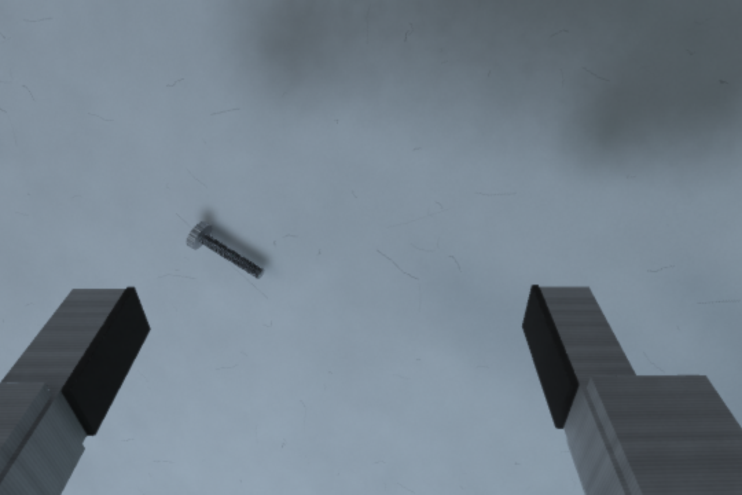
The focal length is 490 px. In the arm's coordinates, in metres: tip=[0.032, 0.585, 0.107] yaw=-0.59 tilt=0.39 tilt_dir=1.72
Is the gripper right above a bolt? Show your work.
Bolt: at (206, 238)
Going straight down, the gripper lands at: (403, 222)
Offset right in the image ≈ -0.081 m
Offset up in the image ≈ -0.011 m
Image right, in the arm's axes = (cos(yaw), sin(yaw)) = (cos(-0.59), sin(-0.59)) = (0.831, -0.556)
Image up, in the arm's axes = (-sin(yaw), cos(yaw)) = (0.556, 0.831)
Move = offset right * image right + offset up * image up = -0.081 * (0.831, -0.556) + (-0.011) * (0.556, 0.831) = (-0.073, 0.036) m
New position = tip + move = (0.032, 0.585) + (-0.073, 0.036) = (-0.041, 0.621) m
Length of the move = sqrt((-0.073)^2 + 0.036^2) = 0.081 m
Lined up (within 0.02 m)? 0.081 >= 0.02, so no
